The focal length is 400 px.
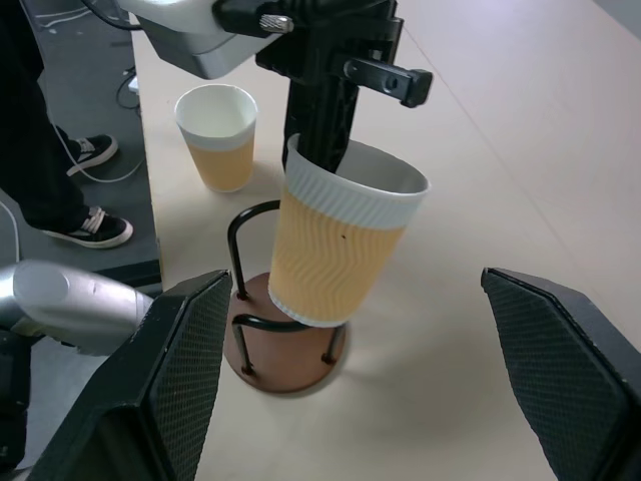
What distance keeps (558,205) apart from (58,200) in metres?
1.193

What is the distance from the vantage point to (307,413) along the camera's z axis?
1.002 ft

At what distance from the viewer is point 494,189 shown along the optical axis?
451mm

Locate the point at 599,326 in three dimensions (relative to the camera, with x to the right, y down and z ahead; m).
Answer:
(0.050, 0.015, 0.069)

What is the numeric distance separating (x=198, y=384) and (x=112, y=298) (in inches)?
18.00

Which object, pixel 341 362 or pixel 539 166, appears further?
pixel 539 166

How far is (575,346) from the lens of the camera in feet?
0.223

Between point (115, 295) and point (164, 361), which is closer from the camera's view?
point (164, 361)

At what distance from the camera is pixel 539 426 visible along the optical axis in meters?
0.078

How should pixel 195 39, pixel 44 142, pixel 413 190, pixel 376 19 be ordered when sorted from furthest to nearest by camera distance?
pixel 44 142, pixel 413 190, pixel 376 19, pixel 195 39

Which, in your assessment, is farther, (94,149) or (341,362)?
(94,149)

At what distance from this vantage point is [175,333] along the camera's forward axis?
6.9 cm

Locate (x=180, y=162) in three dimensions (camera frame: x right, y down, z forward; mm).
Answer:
(-146, -85, 431)

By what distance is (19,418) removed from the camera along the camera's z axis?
34.6 centimetres

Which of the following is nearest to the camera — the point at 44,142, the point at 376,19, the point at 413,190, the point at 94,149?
the point at 376,19

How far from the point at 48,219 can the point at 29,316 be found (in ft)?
2.887

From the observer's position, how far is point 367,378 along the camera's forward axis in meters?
0.324

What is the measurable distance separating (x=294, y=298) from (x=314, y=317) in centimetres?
1.6

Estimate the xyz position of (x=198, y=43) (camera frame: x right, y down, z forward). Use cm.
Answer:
(-3.5, -6.0, 12.0)

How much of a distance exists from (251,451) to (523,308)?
262 mm

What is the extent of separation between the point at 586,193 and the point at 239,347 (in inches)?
17.14

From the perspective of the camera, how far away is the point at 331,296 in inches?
8.34

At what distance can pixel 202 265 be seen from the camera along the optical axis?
1.192 feet
